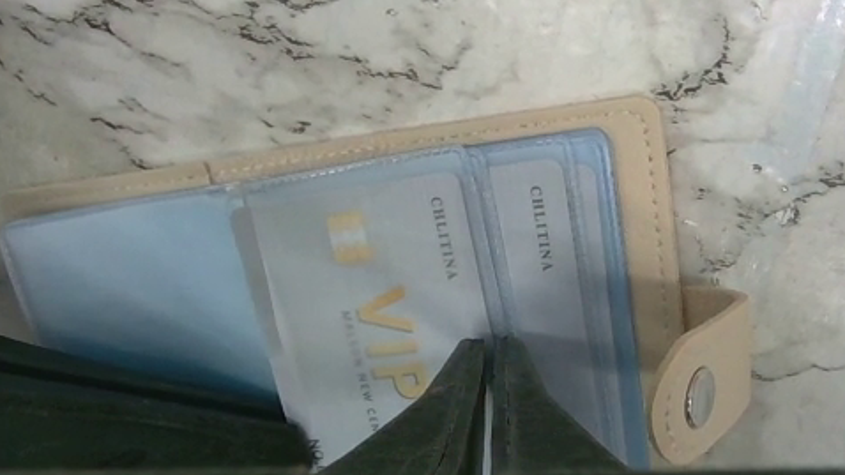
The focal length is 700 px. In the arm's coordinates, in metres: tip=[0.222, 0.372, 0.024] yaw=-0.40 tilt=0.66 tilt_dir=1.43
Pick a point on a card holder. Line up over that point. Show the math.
Card holder: at (607, 145)
Going straight down, the gripper lands at: (506, 338)
Error right in the image ~ 0.023 m
Error up in the image ~ 0.044 m
Image right, in the arm's axes = (cos(yaw), sin(yaw)) = (cos(-0.40), sin(-0.40)) = (0.921, -0.389)
Image up, in the arm's axes = (-sin(yaw), cos(yaw)) = (0.389, 0.921)
Move = error right * image right + error up * image up = 0.023 * (0.921, -0.389) + 0.044 * (0.389, 0.921) = (0.038, 0.032) m
New position = tip + move = (0.222, 0.372) + (0.038, 0.032) = (0.260, 0.404) m
Distance to move = sqrt(0.038**2 + 0.032**2) = 0.050 m
Lined up before moving (within 0.02 m)? 0.050 >= 0.02, so no
